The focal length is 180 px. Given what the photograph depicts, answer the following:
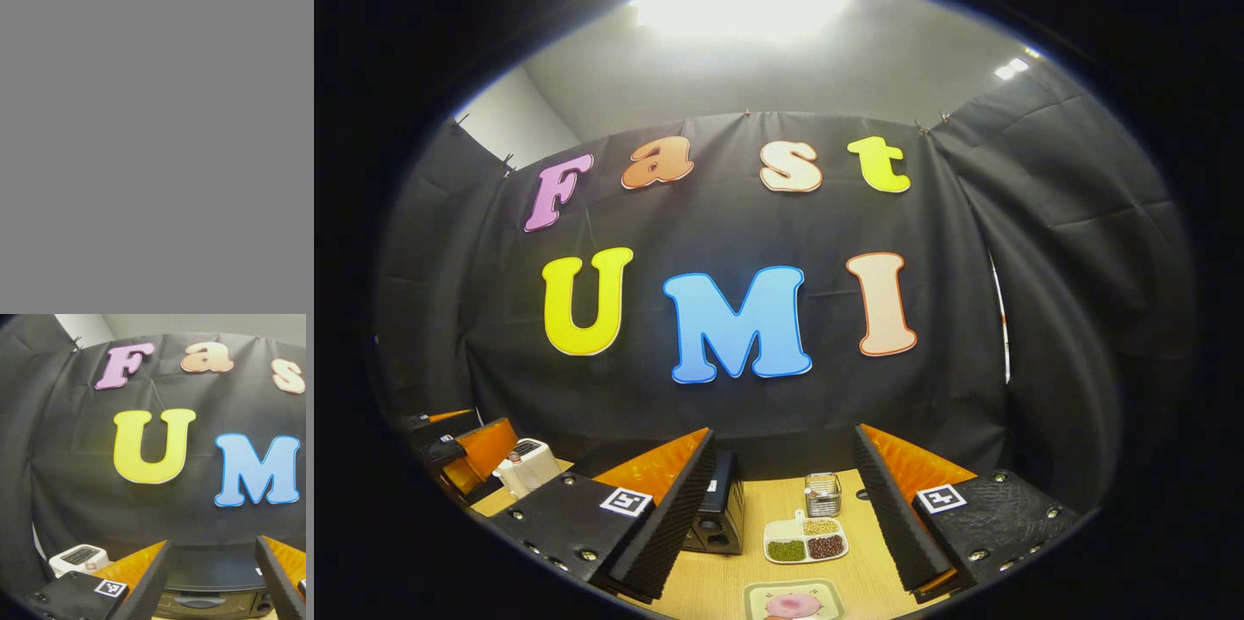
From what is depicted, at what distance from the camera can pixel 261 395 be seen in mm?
625

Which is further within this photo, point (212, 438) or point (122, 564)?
point (212, 438)

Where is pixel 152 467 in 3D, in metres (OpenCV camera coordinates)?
(-0.003, 0.003, 0.713)

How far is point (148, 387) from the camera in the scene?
2.587ft

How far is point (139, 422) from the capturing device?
2.481 ft

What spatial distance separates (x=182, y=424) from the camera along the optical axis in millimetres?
699

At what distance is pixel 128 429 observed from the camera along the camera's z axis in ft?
2.504

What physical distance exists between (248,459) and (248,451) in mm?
36

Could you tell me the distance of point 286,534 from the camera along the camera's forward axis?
0.560 meters

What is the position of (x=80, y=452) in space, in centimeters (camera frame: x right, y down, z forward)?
(-35.2, -7.3, 81.7)

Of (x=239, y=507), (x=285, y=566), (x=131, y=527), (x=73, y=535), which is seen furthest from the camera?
(x=73, y=535)

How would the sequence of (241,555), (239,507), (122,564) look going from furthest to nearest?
(239,507) > (241,555) > (122,564)

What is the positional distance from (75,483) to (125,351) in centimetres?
85.3

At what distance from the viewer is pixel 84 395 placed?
2.885 ft

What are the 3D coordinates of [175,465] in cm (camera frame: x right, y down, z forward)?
(8.8, -0.7, 68.8)

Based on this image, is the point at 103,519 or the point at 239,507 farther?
the point at 103,519

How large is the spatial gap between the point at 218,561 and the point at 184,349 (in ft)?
3.540

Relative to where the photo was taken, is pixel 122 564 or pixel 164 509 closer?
pixel 122 564

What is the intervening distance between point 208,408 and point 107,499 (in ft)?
2.021

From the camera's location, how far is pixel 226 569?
1.324 feet

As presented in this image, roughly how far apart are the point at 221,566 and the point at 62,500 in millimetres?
784

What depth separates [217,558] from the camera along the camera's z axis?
474mm

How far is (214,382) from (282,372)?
14.48 inches
